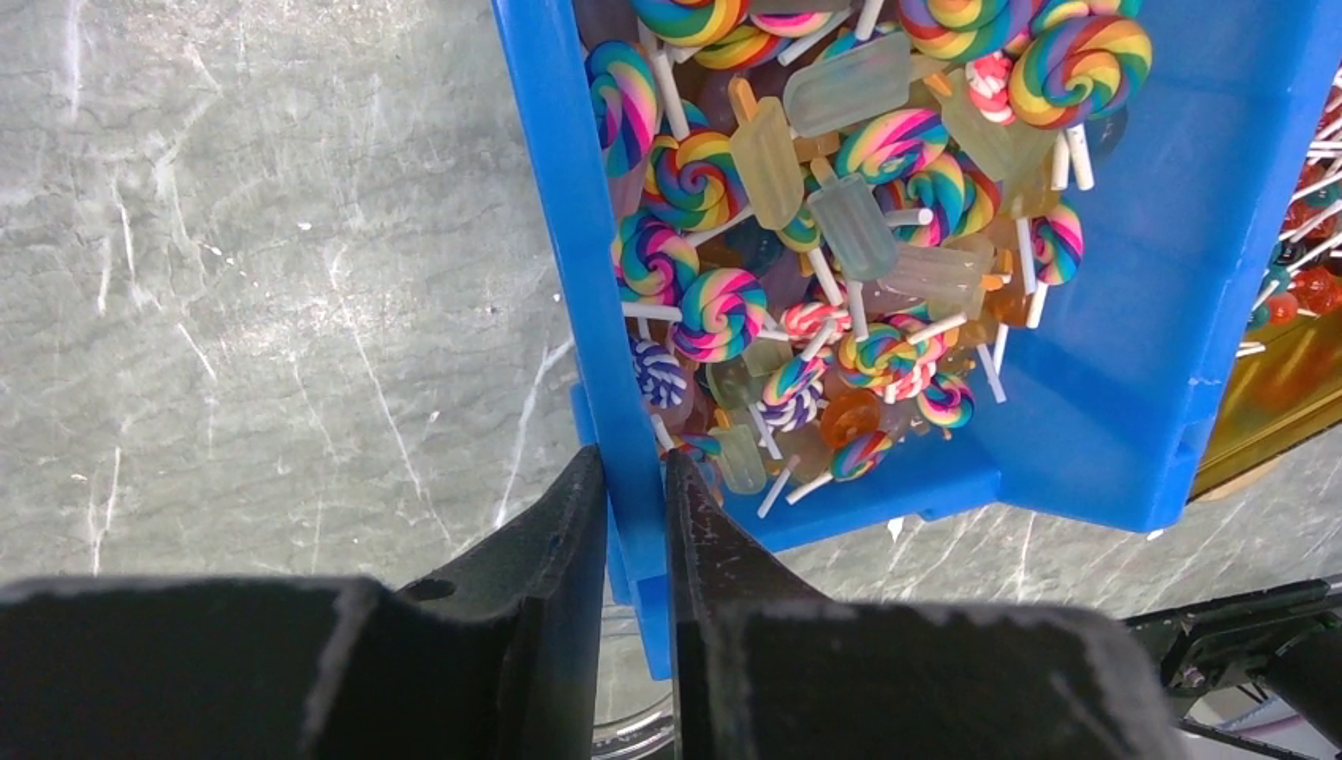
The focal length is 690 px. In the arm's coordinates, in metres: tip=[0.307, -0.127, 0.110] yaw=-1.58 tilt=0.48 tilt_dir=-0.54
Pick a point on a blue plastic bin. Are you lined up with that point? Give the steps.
Blue plastic bin: pixel (1083, 452)
Going straight down, the gripper lands at: (641, 464)
Error right in the image ≈ 0.138 m
Error up in the image ≈ -0.026 m
Image right, in the arm's axes = (cos(yaw), sin(yaw)) = (cos(-1.58), sin(-1.58)) = (-0.009, -1.000)
Image up, in the arm's axes = (-sin(yaw), cos(yaw)) = (1.000, -0.009)
Move = error right × image right + error up × image up = 0.138 × (-0.009, -1.000) + (-0.026) × (1.000, -0.009) = (-0.027, -0.138) m
Target = tip + move = (0.307, -0.127) + (-0.027, -0.138) = (0.280, -0.265) m
Distance to move = √((-0.027)² + (-0.138)²) = 0.141 m
Lined up (within 0.02 m)? 0.141 ≥ 0.02, so no
